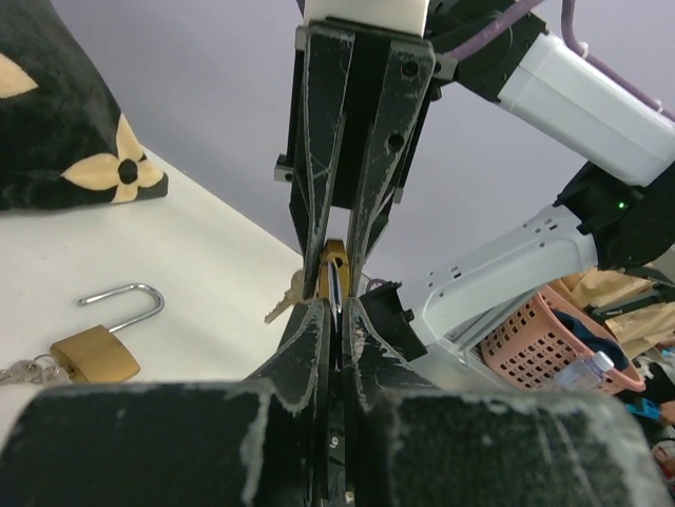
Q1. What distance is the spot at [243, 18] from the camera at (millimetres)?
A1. 614 mm.

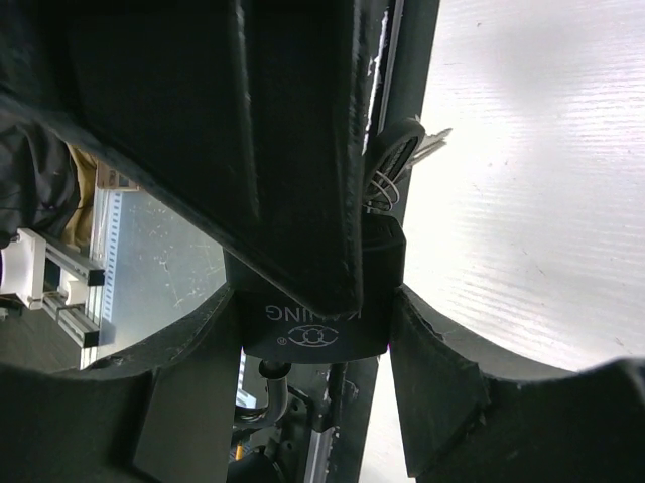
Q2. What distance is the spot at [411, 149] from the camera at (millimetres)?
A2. 144 mm.

